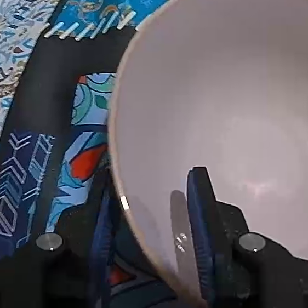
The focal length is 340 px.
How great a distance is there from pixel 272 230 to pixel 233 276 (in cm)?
8.0

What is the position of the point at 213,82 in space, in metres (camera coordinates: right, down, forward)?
(0.027, -0.032, 0.150)

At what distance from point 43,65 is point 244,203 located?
0.129 m

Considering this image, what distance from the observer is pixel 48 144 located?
15.8cm

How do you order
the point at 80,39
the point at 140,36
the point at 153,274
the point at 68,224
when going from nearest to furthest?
the point at 68,224
the point at 140,36
the point at 153,274
the point at 80,39

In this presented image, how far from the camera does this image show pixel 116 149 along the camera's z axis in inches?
4.03

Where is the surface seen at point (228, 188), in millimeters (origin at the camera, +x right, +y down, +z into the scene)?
(34, 16, 151)

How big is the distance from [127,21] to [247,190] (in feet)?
0.356

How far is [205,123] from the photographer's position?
0.150m

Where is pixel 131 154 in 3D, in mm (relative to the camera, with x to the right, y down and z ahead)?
(-7, 0, 111)

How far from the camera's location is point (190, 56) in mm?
138

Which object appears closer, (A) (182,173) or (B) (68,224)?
(B) (68,224)

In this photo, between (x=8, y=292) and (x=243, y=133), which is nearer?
(x=8, y=292)

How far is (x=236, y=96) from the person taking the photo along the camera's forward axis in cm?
15.7

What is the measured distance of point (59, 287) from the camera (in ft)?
0.236

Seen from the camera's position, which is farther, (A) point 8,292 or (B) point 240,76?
(B) point 240,76

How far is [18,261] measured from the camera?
0.074 m

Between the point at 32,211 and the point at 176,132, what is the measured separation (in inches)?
2.90

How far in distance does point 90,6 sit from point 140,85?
0.355ft

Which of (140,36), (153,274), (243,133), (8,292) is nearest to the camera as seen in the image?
(8,292)

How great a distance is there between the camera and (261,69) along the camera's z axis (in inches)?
6.24

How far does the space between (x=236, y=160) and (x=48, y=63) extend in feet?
0.373

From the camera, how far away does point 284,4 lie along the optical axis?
147 millimetres
